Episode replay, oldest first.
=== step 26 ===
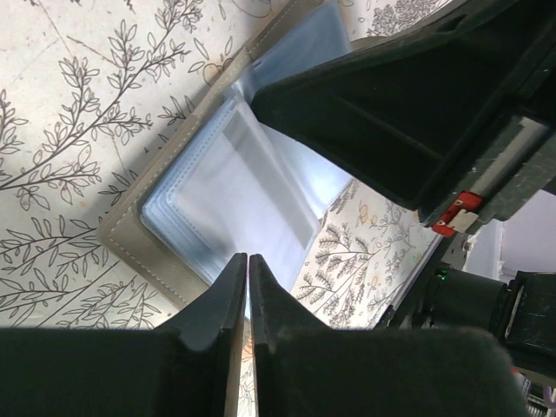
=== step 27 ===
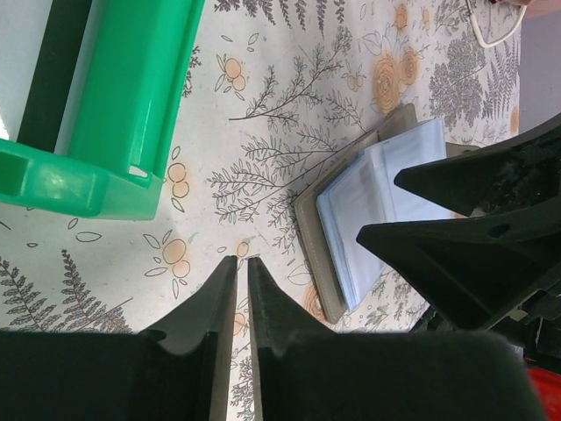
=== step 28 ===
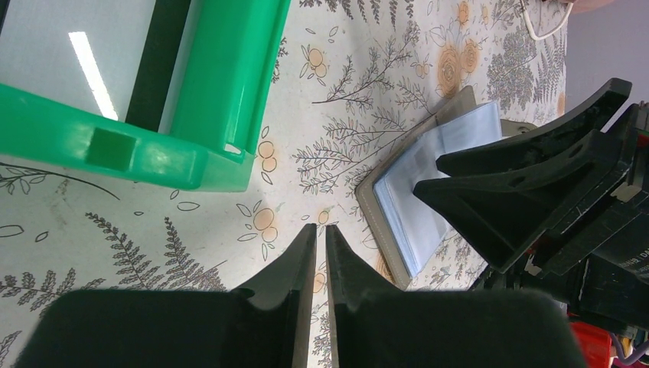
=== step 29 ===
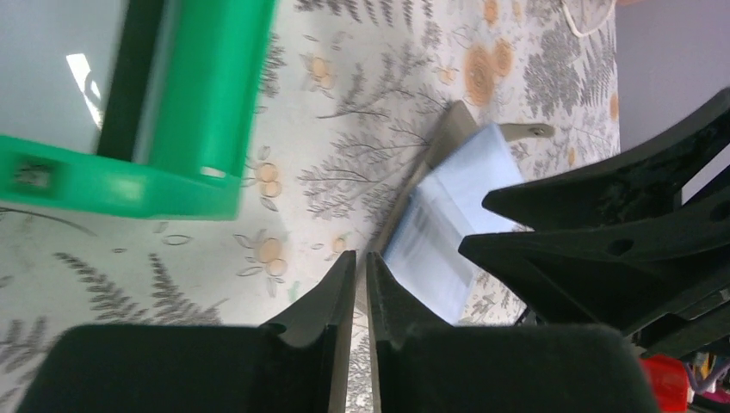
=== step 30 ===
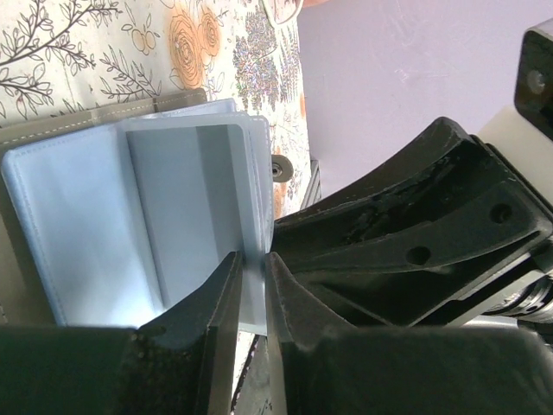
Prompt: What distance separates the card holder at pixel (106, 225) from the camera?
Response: 5.2 in.

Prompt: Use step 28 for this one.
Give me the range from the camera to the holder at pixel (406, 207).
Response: 10.1 in.

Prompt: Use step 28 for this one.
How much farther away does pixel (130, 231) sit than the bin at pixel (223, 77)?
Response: 0.8 in.

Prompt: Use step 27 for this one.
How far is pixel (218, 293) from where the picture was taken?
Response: 4.0 in.

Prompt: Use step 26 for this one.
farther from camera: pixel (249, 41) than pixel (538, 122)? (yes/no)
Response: Yes.

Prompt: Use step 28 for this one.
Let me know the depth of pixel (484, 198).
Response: 8.2 in.

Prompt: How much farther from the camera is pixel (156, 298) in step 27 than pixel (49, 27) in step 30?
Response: 2.0 in.

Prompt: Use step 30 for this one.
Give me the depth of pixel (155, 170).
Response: 5.7 in.

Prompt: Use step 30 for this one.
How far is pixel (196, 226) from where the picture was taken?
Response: 6.0 in.

